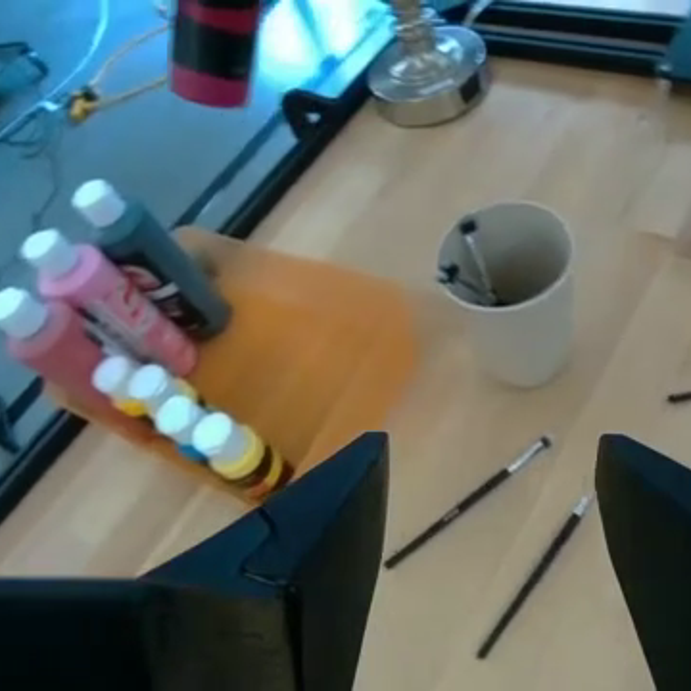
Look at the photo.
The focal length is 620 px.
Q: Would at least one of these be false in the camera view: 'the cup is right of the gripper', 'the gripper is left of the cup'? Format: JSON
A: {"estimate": "no"}
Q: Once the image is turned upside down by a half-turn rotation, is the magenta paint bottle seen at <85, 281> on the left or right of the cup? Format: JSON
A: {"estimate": "right"}
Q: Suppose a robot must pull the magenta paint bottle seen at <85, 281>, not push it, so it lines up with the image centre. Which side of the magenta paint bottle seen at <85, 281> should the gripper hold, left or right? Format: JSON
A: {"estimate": "right"}
